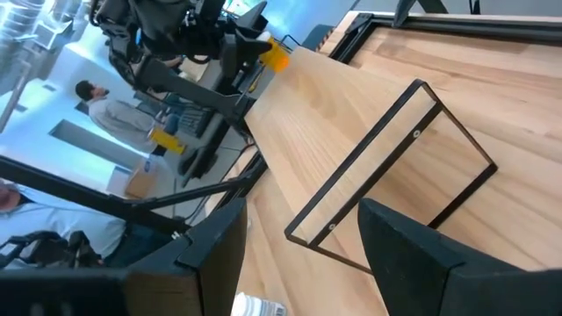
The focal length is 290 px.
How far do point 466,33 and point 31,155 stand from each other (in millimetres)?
4911

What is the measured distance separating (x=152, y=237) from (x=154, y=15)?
1241mm

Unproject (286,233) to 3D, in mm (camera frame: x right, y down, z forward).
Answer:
(8, 77, 301)

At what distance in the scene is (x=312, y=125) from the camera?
0.419 m

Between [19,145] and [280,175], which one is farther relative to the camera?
[19,145]

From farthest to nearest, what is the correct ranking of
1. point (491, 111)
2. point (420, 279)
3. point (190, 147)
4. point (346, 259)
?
1. point (190, 147)
2. point (491, 111)
3. point (346, 259)
4. point (420, 279)

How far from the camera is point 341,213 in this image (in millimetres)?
306

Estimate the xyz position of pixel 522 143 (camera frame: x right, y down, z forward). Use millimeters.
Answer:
(287, -19, 332)

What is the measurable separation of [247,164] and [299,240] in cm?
53.8

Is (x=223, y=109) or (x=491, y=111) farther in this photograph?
(x=223, y=109)

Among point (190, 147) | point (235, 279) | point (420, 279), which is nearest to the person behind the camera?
point (420, 279)

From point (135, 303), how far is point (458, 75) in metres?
0.527

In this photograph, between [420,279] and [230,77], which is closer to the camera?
[420,279]

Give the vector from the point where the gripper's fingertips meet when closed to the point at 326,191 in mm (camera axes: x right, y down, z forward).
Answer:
(37, 13, 176)

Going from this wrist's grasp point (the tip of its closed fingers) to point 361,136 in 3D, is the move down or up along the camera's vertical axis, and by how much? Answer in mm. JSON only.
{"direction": "up", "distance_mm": 46}

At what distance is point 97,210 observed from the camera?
25.44 inches

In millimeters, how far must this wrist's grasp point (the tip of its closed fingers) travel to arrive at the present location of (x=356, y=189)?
203

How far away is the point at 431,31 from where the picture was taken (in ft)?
1.737

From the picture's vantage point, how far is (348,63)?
701mm

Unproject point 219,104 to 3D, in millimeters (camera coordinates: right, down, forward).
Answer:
(-141, -133, 679)

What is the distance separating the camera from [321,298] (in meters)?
0.448

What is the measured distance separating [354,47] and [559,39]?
40.1cm

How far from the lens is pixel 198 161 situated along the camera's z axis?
3.516 ft

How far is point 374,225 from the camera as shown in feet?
0.298

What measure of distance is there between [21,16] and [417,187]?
4.349 m

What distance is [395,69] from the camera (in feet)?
1.837

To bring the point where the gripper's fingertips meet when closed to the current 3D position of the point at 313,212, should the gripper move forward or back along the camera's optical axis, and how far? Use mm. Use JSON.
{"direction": "forward", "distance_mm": 183}
